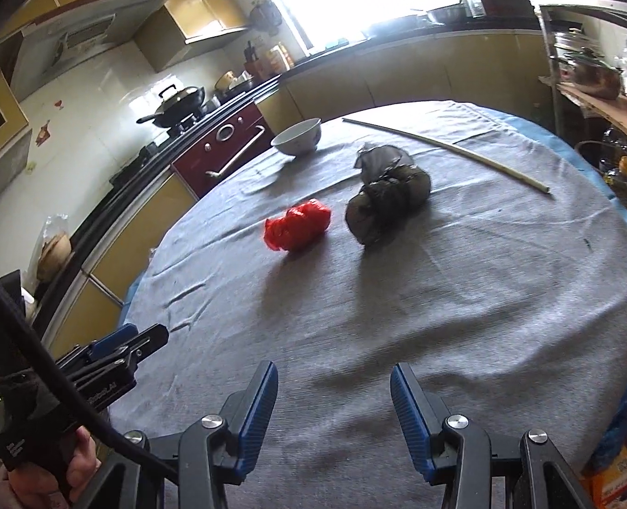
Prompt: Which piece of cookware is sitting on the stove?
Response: A lidded black pan

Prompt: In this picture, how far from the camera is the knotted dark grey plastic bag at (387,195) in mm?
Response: Around 269 mm.

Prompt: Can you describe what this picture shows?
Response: A kitchen with a cloth-covered table holding two plastic bags, a bowl and a long stick, with gripper jaws in the foreground.

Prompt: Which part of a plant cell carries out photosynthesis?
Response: The chloroplast

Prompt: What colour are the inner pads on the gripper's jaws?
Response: Blue

